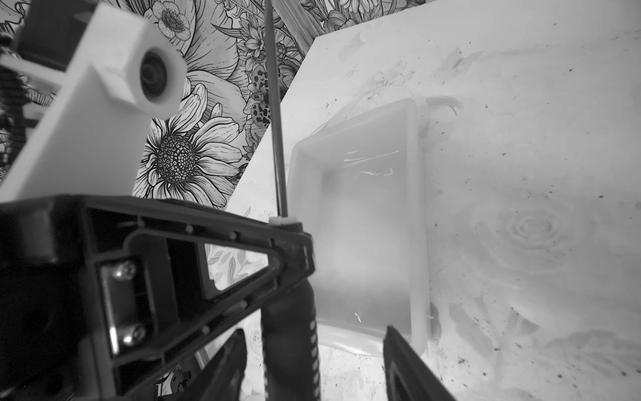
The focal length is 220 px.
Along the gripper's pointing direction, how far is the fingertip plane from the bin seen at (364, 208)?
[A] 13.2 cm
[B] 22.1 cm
B
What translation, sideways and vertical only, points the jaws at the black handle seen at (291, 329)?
left: 0.8 cm and up: 0.3 cm
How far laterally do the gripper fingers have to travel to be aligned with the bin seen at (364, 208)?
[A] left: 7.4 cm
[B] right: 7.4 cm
B
